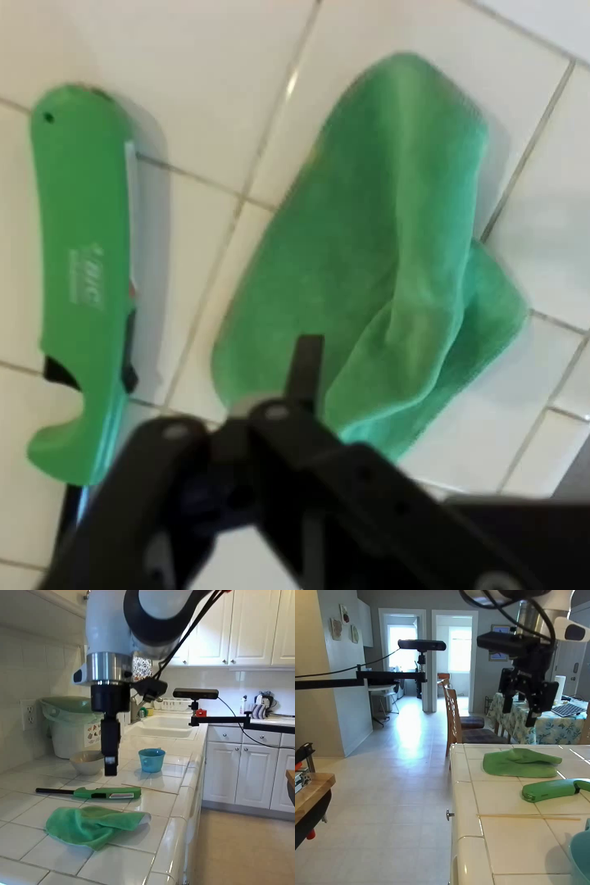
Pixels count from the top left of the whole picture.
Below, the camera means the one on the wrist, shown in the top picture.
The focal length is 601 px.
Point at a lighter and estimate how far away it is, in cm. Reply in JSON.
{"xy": [81, 263], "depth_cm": 24.5}
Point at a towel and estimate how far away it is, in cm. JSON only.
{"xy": [352, 270], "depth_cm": 27.5}
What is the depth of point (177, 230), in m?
0.264
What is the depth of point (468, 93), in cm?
26.3
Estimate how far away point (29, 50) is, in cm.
23.1
